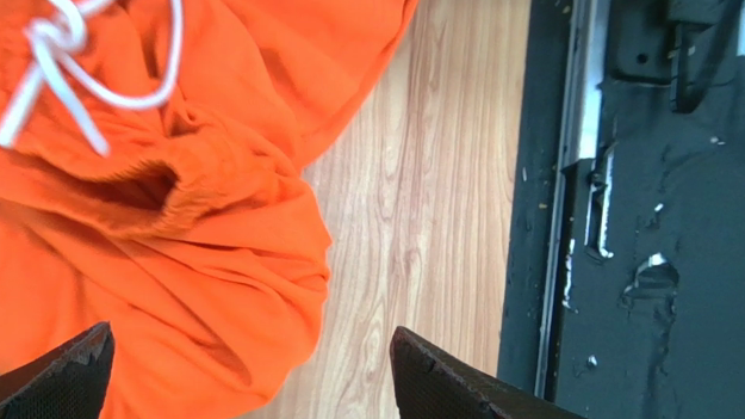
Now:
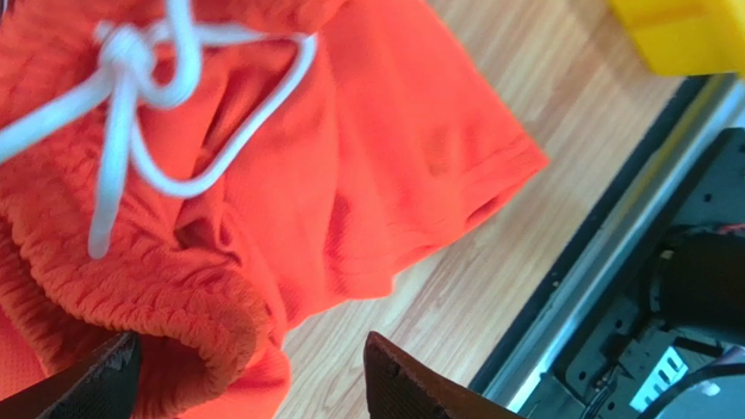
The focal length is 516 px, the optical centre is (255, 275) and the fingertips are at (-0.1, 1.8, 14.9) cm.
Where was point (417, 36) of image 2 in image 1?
out of view
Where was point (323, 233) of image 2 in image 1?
[267, 79]
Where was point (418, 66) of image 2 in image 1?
out of view
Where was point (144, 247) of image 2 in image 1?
[152, 152]
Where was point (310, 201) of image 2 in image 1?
[241, 63]
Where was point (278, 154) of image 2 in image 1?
[199, 47]
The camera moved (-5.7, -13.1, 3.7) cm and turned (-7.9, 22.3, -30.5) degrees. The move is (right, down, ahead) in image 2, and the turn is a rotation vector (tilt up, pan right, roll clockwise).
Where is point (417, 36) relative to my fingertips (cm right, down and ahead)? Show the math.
Same point in image 1: out of view, so can't triangulate
Depth by eye ≈ 23.0 cm
Right of the camera ≈ 7.3 cm
Down from the camera ≈ -10.8 cm
From the fingertips = (right, down, depth) − fingertips = (7.3, -10.8, 23.0) − (-0.1, 1.8, 14.9) = (7.4, -12.6, 8.1) cm
Between the fingers? no
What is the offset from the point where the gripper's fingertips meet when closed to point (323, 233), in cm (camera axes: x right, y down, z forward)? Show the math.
Same point in image 1: (267, 79)
Lens distortion: small
Without the rotation = (267, 79) rotated by (7.9, -22.3, 30.5) degrees = (193, -30)
Parallax in y = -30 − 233 = -263 px
Pixels from centre = -30 − 275 = -305 px
Depth = (focal length × move down − pixels from centre × move ahead) ÷ parallax = (516 × (-13.1) − (-305) × 3.7) ÷ (-263) = (-6759.6 − (-1128.5)) ÷ (-263) = -5631.1 ÷ (-263) = 21.4 cm
Right of the camera = (x − centre x) × depth ÷ focal length = (323 − 255) × 21.4 ÷ 516 = 2.8 cm
Down from the camera = (y − centre y) × depth ÷ focal length = (233 − 275) × 21.4 ÷ 516 = -1.7 cm
From the fingertips = (right, down, depth) − fingertips = (2.8, -1.7, 21.4) − (-0.1, 1.8, 14.9) = (2.9, -3.5, 6.5) cm
Between the fingers? no
